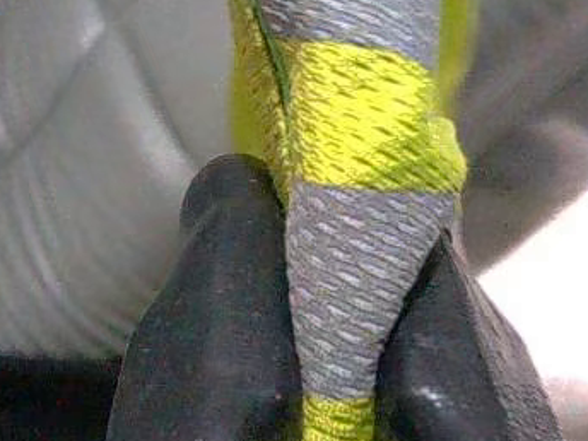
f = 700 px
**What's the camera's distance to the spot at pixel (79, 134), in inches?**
22.8 in

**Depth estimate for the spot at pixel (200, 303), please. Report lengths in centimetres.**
6.4 cm

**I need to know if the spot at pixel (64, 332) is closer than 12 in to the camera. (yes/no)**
no

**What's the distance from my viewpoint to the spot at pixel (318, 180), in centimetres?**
6.0 cm

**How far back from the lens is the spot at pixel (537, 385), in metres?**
0.067 m

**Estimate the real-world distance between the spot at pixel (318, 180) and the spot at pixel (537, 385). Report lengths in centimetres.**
2.9 cm

